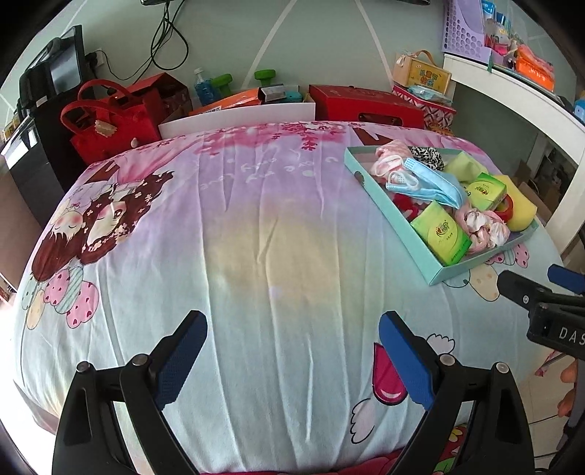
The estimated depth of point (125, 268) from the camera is twenty centimetres.
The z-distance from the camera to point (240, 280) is twenty centimetres.
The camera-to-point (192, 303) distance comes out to eighteen centimetres.
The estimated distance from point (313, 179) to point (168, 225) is twenty centimetres.
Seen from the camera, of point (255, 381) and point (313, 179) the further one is point (313, 179).
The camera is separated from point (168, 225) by twenty-four centimetres.
